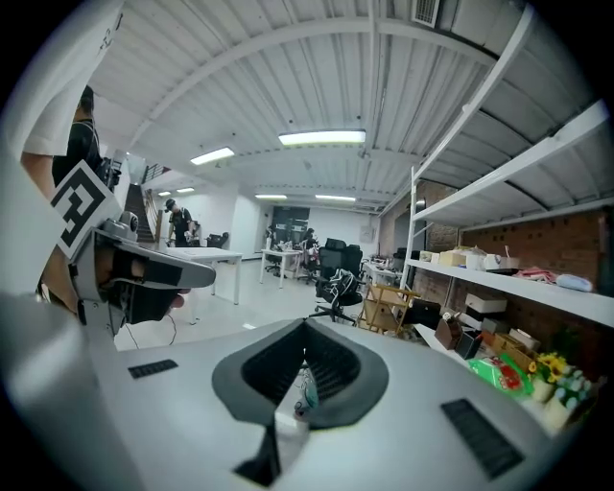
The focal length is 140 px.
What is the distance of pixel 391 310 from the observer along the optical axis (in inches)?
53.38

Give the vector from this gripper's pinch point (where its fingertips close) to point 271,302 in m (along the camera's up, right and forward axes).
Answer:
(-0.811, -0.558, 2.126)

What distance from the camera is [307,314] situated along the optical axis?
2030 mm

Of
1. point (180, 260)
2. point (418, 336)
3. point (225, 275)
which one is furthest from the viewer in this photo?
point (225, 275)

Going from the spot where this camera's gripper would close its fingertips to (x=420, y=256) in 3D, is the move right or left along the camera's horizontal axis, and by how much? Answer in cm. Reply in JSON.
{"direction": "right", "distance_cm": 102.7}

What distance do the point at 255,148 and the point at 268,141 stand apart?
405 mm

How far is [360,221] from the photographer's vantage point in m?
4.548

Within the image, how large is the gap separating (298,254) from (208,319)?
278.8 cm

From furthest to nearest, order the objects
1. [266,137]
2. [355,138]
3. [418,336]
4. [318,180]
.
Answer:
[318,180] → [266,137] → [355,138] → [418,336]

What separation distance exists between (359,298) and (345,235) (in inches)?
125.17

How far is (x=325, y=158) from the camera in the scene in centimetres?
247.4

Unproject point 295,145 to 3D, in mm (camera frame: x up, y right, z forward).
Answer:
(1984, -191, 2416)

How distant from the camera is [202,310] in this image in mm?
1545

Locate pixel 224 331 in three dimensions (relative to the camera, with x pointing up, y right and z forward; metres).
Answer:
(-0.860, -0.847, 1.283)

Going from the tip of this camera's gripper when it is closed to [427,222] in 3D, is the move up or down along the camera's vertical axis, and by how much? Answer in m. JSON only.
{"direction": "up", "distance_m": 0.317}

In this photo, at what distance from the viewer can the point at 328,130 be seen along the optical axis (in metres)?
1.526

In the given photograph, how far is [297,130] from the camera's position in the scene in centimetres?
200.3

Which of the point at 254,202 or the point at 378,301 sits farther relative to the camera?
the point at 254,202

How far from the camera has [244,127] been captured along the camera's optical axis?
6.321 ft

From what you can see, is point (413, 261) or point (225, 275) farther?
point (225, 275)

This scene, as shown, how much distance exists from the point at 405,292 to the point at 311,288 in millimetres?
2514

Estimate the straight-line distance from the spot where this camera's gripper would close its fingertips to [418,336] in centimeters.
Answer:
148.3

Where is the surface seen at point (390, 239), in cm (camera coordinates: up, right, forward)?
(29.0, 248.1, 387.8)

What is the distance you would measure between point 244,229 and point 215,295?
10.742 ft

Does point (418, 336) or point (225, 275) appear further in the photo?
point (225, 275)

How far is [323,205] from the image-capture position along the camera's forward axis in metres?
4.585

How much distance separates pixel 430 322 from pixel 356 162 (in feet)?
10.070
